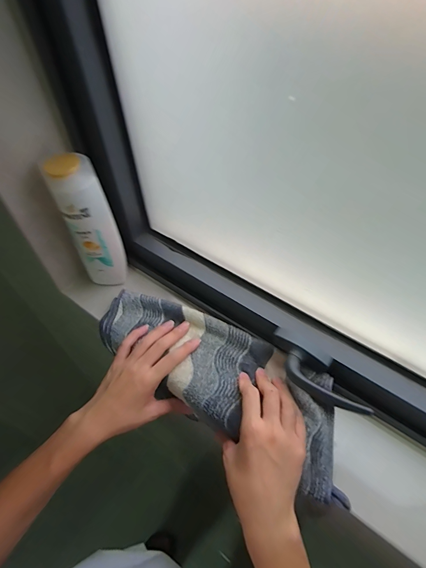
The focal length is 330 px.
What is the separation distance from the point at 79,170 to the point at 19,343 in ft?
3.189

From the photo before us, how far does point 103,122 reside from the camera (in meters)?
0.394

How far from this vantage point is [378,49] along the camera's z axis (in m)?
0.494

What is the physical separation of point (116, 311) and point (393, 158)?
51.5cm

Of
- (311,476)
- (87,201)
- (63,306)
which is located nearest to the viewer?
(311,476)

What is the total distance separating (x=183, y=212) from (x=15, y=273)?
749 mm

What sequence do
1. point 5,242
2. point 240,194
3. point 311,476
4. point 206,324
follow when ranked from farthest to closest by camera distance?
point 5,242 → point 240,194 → point 206,324 → point 311,476

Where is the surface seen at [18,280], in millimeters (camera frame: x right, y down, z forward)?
(-628, -11, 1053)

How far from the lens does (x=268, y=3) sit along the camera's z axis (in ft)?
1.382

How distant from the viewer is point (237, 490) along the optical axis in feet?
1.117

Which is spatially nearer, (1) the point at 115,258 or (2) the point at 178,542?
(1) the point at 115,258

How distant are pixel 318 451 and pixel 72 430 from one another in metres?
0.292

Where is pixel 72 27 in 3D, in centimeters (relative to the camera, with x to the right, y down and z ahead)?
(-13.4, -24.4, 31.0)

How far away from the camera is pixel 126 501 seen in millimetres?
1301

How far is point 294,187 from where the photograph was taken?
0.597 meters

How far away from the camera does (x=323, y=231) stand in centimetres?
61.0

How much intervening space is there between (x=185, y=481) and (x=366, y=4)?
1520 mm

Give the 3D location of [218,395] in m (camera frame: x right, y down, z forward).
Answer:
(0.007, 0.141, 0.414)

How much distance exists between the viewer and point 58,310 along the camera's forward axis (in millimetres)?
1182

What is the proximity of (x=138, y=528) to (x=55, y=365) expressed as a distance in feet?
2.354

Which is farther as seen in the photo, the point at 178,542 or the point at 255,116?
the point at 178,542

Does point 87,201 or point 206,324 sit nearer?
point 87,201

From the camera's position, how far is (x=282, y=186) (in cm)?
59.7
